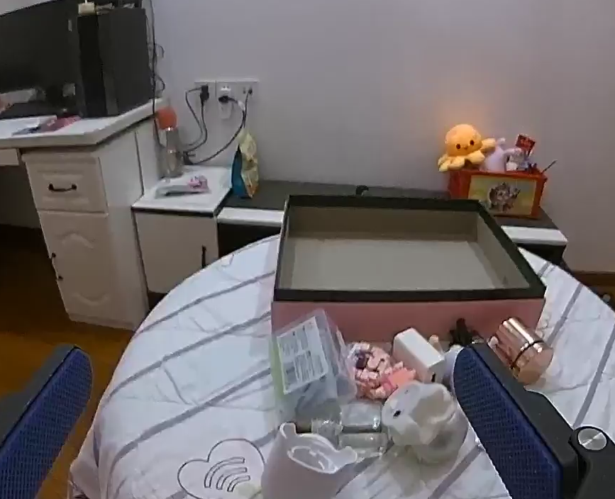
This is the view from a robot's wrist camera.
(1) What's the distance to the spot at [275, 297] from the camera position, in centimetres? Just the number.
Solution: 40.3
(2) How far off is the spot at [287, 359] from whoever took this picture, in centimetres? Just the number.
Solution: 35.6
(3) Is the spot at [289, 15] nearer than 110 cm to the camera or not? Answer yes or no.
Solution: No
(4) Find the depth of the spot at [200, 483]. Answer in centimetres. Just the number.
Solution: 27.4
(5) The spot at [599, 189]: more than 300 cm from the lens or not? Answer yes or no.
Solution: No
